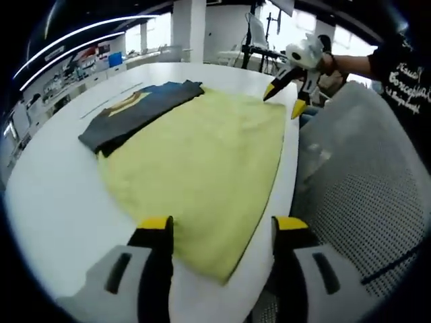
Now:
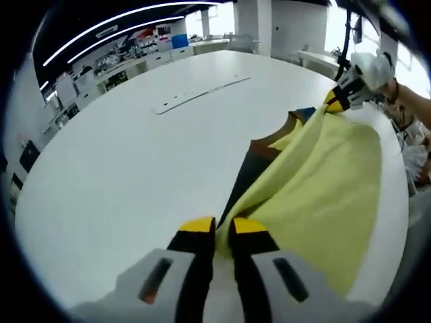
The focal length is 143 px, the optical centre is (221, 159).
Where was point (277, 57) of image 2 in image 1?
[209, 62]
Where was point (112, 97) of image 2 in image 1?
[57, 117]
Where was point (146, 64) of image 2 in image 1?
[85, 86]
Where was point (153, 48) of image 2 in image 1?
[94, 69]
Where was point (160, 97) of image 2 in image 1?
[84, 109]
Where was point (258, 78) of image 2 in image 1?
[148, 81]
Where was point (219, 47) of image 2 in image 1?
[150, 60]
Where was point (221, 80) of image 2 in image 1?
[122, 89]
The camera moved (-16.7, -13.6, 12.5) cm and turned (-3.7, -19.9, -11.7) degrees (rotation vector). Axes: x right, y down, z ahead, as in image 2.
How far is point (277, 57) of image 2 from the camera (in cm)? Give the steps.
Match in image 1: (209, 62)
Lens distortion: too large to triangulate
Estimated depth ~ 345.8 cm
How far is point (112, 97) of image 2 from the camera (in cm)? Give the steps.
Match in image 1: (57, 117)
Lens distortion: too large to triangulate
Estimated depth ~ 44.6 cm
